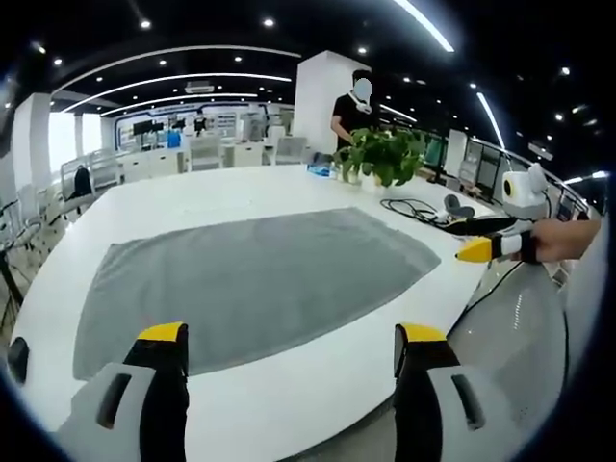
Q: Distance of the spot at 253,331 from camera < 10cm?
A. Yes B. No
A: B
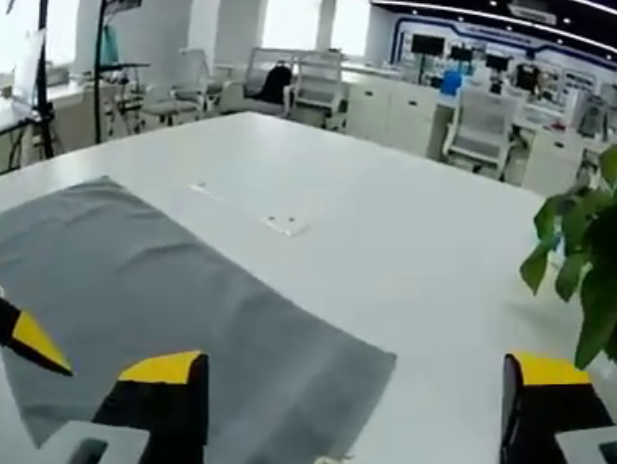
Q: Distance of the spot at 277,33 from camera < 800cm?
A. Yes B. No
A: A
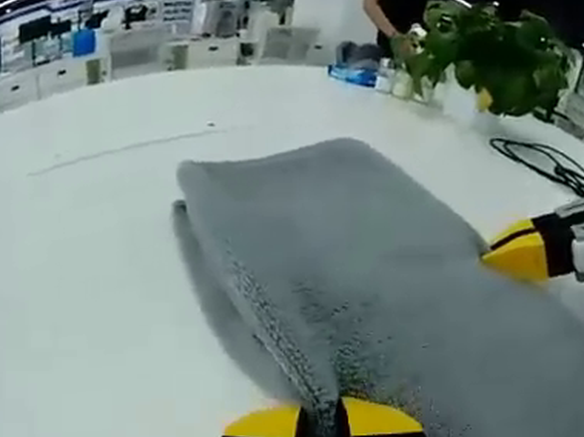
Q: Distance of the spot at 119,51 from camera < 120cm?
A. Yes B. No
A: B
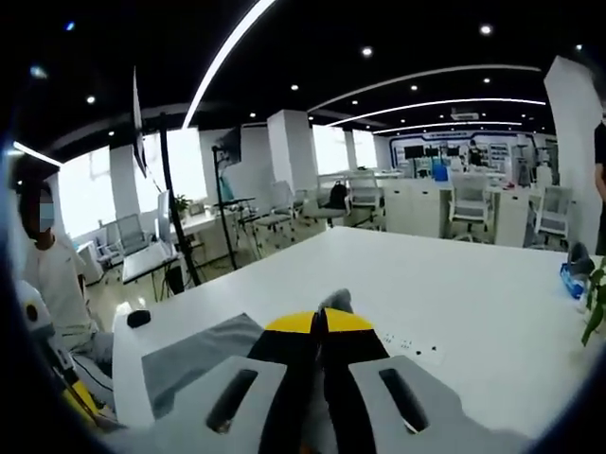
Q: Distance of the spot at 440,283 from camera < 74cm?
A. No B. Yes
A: B
